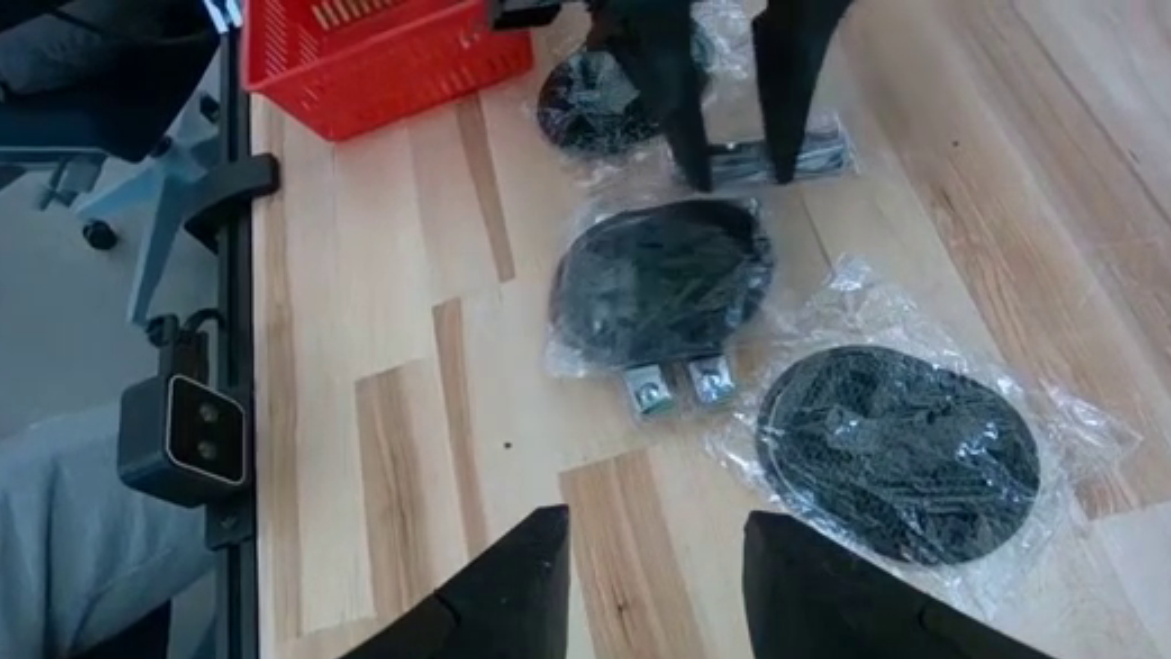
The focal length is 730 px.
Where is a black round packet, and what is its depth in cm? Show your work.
Position in the image: (893, 441)
Opposite edges: (767, 394), (1028, 514)
Apparent span = sqrt((1028 - 767)**2 + (514 - 394)**2) = 287 px
Physical span ~ 9.9 cm
Depth = focal length * physical span / apparent span = 730 * 9.9 / 287 = 25.2 cm
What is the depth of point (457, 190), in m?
0.376
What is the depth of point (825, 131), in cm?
33.2
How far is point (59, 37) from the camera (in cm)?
103.4
